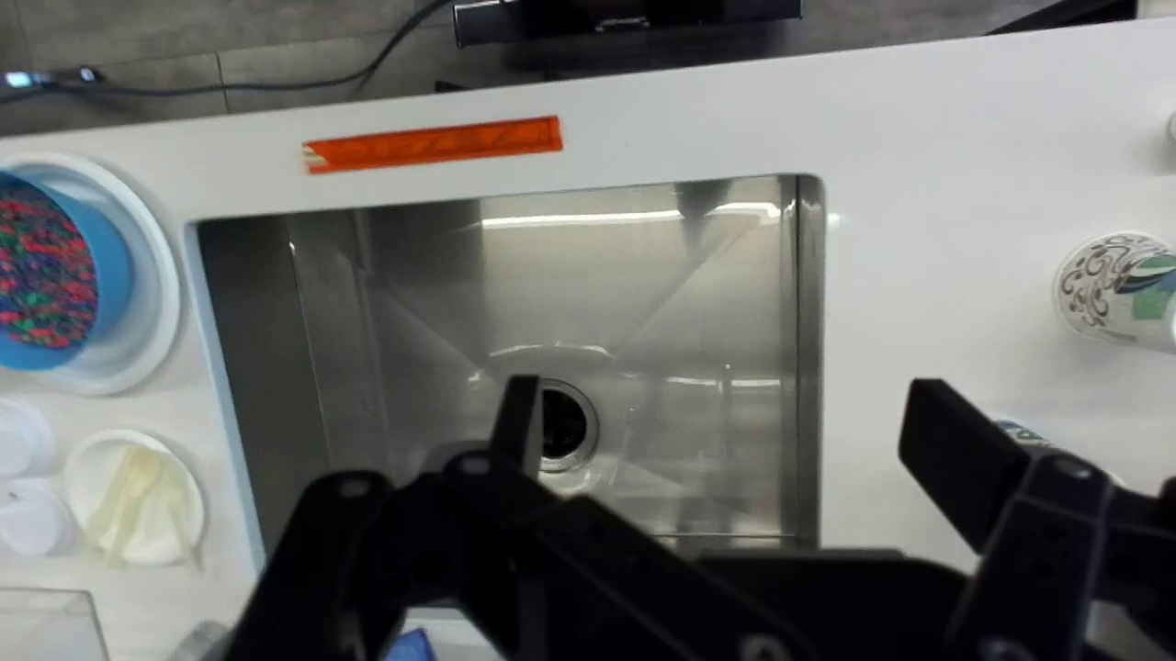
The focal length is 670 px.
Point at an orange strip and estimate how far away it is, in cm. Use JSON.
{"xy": [432, 145], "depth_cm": 56.5}
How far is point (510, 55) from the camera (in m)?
1.389
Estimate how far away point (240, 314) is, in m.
0.689
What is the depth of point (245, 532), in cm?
70.2
